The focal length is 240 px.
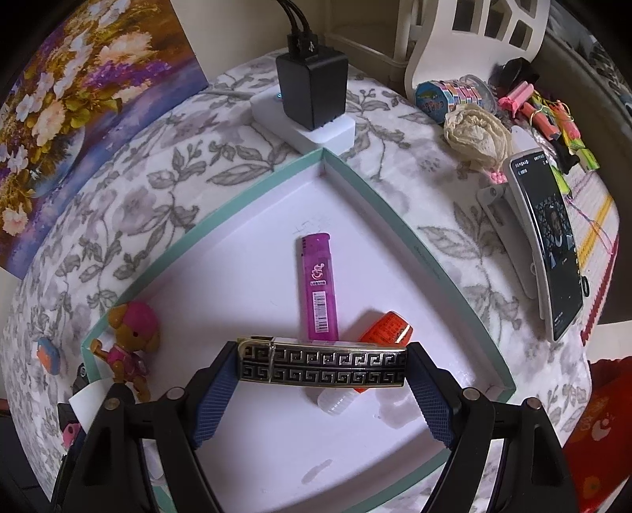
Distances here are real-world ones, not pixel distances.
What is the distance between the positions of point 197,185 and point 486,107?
0.371 metres

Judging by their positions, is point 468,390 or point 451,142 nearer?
point 468,390

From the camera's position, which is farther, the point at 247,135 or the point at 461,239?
the point at 247,135

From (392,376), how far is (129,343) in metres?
0.180

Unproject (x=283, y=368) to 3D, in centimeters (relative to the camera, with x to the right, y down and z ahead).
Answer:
(-1.7, 4.1, 10.3)

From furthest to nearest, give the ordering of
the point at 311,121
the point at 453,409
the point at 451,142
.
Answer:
the point at 451,142, the point at 311,121, the point at 453,409

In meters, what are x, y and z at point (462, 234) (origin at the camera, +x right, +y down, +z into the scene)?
(0.119, -0.036, 0.176)

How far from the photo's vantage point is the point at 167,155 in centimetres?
22.0

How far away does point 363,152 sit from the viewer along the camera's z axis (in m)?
0.203

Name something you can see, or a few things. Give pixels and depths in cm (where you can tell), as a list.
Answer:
- black charger [312, 91]: 13.3 cm
- purple lighter [318, 288]: 15.8 cm
- phone [553, 245]
- tray [395, 221]: 15.6 cm

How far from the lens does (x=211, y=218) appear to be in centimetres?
16.1

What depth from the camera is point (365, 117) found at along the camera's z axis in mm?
217

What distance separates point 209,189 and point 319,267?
5.36 inches

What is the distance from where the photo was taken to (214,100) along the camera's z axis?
246 millimetres

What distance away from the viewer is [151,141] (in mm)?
237

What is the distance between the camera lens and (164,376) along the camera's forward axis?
0.158 metres

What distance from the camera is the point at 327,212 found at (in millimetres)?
185

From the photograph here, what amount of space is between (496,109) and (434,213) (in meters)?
0.246
